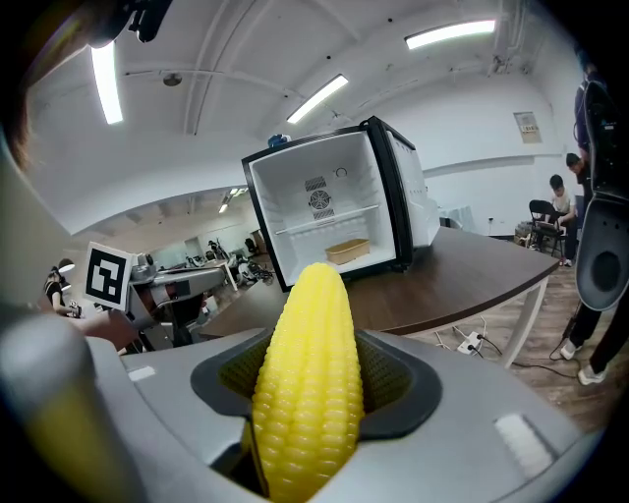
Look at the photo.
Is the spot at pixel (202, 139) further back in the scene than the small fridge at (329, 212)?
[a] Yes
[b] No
[a]
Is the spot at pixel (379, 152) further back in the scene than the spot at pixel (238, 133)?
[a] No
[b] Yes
[a]
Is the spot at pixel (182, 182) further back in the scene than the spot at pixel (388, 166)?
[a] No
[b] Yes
[b]
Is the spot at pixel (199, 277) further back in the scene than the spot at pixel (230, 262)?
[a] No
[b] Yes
[a]
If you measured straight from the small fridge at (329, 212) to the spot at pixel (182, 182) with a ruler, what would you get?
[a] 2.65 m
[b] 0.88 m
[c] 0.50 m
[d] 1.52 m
[a]
